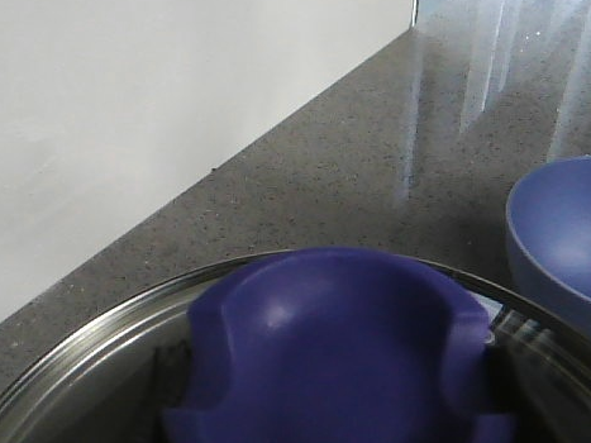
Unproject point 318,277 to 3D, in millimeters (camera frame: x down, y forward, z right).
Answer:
(12, 133, 5)

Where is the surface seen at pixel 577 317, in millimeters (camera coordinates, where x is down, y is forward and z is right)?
(52, 330, 152)

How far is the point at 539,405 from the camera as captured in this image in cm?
9.7

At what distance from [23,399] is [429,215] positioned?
1.162 feet

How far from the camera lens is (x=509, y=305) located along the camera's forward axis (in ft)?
0.616

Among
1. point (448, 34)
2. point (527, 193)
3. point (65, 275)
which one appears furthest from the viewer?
point (448, 34)

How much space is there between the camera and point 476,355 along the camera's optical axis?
114 mm

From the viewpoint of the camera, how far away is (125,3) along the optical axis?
0.387m

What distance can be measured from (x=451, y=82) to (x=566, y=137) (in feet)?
0.439

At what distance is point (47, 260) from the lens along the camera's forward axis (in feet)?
1.356

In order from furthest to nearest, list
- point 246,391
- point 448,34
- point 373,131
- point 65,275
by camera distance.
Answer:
point 448,34 → point 373,131 → point 65,275 → point 246,391

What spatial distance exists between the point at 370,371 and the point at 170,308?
3.43 inches

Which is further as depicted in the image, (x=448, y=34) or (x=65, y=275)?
(x=448, y=34)

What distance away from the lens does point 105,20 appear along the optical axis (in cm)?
38.0

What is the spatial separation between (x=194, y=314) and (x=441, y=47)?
63.4cm

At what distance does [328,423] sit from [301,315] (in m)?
0.024

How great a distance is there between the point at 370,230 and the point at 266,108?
0.536 ft

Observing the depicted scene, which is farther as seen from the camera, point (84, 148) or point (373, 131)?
point (373, 131)

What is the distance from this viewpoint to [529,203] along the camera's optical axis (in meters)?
0.401

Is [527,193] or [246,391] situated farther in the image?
[527,193]

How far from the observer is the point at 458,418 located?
10.8cm

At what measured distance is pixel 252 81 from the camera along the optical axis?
0.521 meters

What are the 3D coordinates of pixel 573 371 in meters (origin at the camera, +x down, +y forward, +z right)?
(0.043, 0.175, 0.079)
